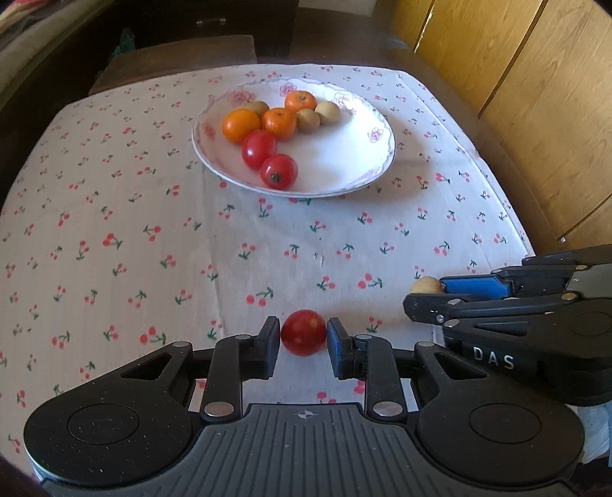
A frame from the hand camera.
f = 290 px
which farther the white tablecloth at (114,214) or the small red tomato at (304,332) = white tablecloth
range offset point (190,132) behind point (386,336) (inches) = 2.9
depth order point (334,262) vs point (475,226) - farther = point (475,226)
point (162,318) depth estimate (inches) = 7.0
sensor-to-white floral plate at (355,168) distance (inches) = 9.9
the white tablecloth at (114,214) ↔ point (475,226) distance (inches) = 13.5
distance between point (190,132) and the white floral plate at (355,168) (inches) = 7.0
